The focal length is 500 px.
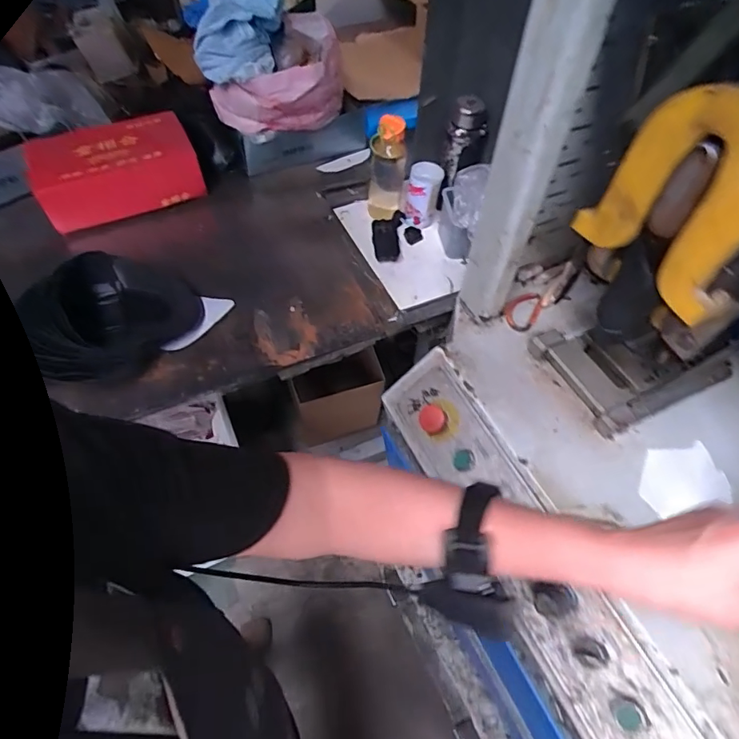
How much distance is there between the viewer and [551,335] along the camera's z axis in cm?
71.9

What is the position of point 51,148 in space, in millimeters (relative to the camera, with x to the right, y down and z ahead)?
(-639, -444, 1015)

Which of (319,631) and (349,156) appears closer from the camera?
(349,156)

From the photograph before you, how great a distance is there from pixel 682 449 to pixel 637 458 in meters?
0.068

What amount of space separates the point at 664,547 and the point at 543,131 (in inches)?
16.43

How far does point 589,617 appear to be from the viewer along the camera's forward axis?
1.839 ft

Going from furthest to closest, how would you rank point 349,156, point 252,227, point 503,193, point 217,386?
point 349,156, point 252,227, point 217,386, point 503,193

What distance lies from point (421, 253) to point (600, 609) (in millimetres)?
680

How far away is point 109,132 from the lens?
103.6 centimetres

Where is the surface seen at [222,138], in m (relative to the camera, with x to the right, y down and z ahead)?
(-0.321, -0.505, 1.106)

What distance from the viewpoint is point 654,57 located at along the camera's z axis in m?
0.487

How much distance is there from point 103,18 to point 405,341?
1.016 metres

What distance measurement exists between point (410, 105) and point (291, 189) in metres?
0.323

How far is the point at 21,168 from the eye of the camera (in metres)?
1.021

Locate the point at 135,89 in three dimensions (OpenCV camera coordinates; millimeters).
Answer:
(-546, -653, 1179)

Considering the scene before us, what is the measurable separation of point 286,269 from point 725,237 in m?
0.743

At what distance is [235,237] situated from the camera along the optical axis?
3.381 ft

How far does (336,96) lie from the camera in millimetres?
1023

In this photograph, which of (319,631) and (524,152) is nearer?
(524,152)

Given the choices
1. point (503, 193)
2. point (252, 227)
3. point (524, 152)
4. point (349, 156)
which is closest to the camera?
point (524, 152)

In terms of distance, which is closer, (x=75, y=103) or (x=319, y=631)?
(x=75, y=103)

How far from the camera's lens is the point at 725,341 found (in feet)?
2.207

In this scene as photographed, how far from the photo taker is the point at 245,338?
35.31 inches
